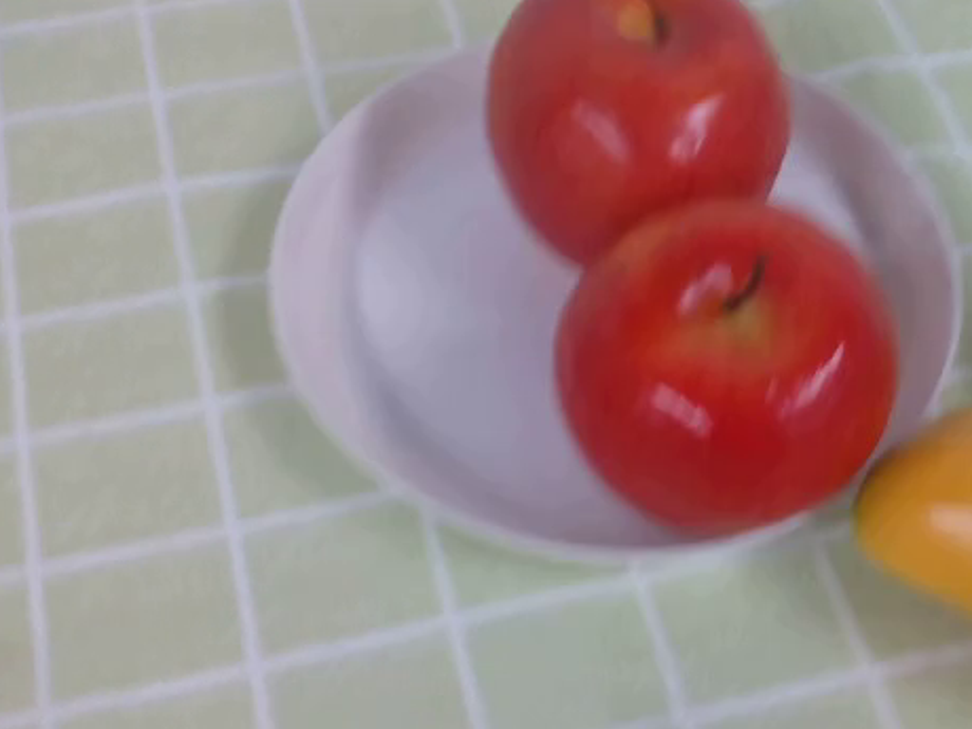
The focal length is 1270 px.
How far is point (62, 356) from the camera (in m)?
0.354
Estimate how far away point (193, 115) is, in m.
0.399
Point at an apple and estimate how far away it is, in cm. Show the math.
Position in the image: (727, 362)
Edges: (568, 417), (886, 311)
Apparent span = √((886 − 568)² + (417 − 311)²) = 335 px
Physical span ≈ 7.6 cm
Distance = focal length × physical span / apparent span = 1270 × 7.6 / 335 = 28.8 cm
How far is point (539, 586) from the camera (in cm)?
32.3
